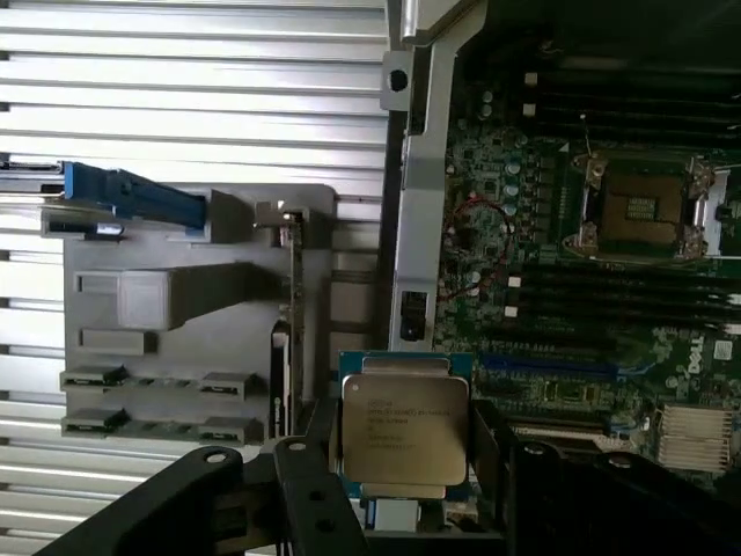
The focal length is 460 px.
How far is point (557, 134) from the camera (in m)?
0.319
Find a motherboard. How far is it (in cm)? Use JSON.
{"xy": [556, 291], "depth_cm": 32.6}
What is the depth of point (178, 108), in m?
0.349
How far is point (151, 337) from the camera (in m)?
0.353
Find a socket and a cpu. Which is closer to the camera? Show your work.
Socket: pixel (637, 209), depth ≈ 31.7 cm
Cpu: pixel (404, 430), depth ≈ 13.5 cm
Compare the depths: 13.5 < 31.7
Answer: cpu
